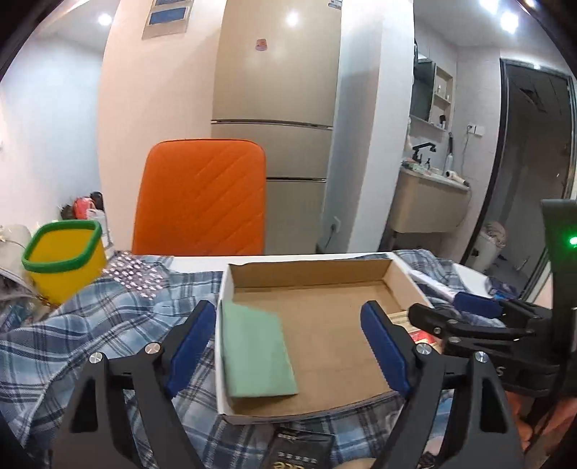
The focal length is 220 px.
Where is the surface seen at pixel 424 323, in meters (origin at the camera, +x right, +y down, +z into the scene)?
(0.103, 0.060, 0.137)

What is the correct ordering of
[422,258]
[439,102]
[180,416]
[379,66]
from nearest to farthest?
[180,416], [422,258], [379,66], [439,102]

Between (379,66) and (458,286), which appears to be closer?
(458,286)

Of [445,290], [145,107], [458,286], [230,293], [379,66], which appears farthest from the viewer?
[145,107]

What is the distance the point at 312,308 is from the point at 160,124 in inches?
56.36

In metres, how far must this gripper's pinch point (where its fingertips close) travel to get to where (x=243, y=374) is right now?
0.09

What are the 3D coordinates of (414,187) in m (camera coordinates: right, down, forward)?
(0.772, -0.345, 1.179)

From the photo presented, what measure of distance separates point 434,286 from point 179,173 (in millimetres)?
587

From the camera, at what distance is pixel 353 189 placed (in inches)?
48.24

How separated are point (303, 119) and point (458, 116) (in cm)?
173.4

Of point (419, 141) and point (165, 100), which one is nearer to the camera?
point (165, 100)

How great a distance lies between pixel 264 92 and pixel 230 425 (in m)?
0.97

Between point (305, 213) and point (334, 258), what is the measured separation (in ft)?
2.24

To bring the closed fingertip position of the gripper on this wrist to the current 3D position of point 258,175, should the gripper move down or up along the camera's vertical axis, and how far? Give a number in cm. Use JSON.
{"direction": "up", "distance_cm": 18.4}

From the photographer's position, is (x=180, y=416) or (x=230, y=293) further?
(x=230, y=293)

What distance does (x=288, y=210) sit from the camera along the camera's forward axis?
102.5 centimetres

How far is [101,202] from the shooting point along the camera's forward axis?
73.21 inches

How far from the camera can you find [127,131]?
1.03 meters

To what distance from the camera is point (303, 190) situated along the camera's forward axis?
0.99m

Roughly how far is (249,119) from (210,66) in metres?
0.69

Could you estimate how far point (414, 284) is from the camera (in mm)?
260

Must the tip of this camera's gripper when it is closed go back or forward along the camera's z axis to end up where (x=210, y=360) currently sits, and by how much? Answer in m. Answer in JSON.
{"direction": "forward", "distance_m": 0.061}

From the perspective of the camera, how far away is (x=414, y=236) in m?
1.99

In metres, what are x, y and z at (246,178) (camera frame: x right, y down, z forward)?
(-0.093, -0.144, 0.472)

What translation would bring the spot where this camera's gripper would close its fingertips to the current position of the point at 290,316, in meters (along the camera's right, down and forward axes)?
(0.002, 0.052, 0.124)

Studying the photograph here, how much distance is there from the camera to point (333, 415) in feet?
0.51

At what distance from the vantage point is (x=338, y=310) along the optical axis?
0.881 ft
